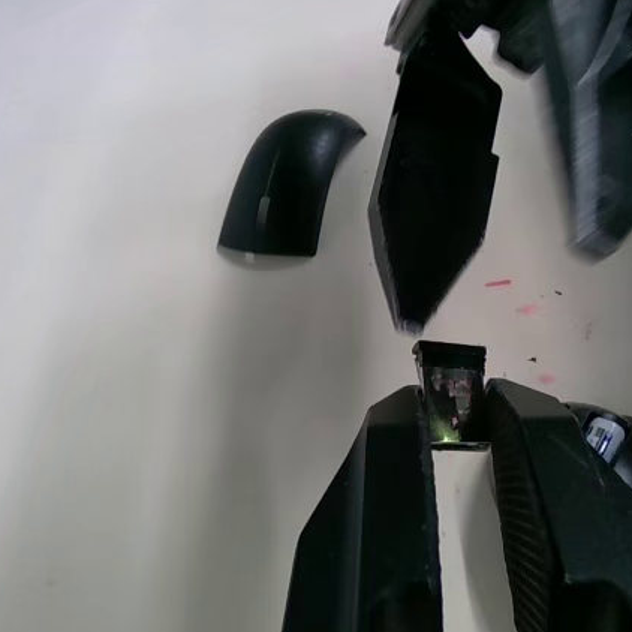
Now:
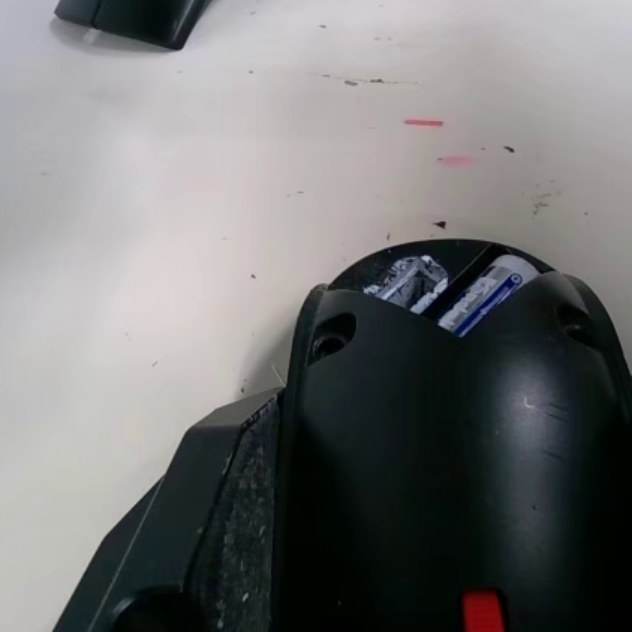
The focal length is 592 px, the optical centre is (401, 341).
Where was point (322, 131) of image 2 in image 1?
hidden
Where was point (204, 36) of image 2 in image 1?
[325, 243]
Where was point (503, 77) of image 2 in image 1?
[538, 234]
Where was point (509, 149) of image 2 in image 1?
[558, 292]
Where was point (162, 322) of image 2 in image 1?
hidden
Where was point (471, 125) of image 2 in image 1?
[528, 279]
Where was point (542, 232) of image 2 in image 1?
[594, 352]
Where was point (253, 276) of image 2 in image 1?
hidden
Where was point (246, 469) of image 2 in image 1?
on the gripper
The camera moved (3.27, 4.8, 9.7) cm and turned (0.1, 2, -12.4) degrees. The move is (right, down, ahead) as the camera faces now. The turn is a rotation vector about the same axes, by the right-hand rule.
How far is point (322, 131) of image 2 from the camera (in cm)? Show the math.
Same point in image 1: hidden, so can't triangulate
Depth ~ 17.3 cm
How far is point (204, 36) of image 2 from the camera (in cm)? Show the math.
Same point in image 1: (325, 243)
Lens distortion: small
Corrected for the turn = (325, 243) rotated by (-0.1, -2, 12.4) degrees = (327, 227)
Disparity in y = 227 - 36 = 191 px
Pixels from centre = 227 - 341 = -114 px
Depth = (focal length * move down - pixels from centre * move ahead) / disparity = (592 * 4.8 - (-114) * 9.7) / 191 = (2841.6 - (-1105.8)) / 191 = 3947.4 / 191 = 20.7 cm
